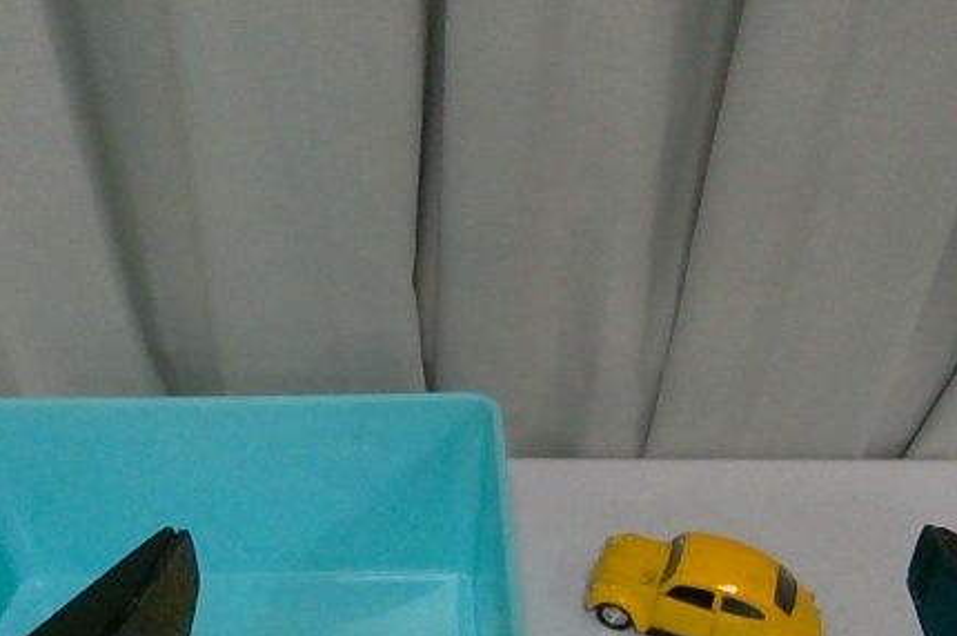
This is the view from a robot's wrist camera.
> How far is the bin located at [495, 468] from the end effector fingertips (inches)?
The bin located at [495, 468] is located 10 inches from the end effector's fingertips.
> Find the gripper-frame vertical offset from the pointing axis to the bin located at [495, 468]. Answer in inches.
The gripper's vertical error to the bin located at [495, 468], expressed in its own frame, is 6 inches down.
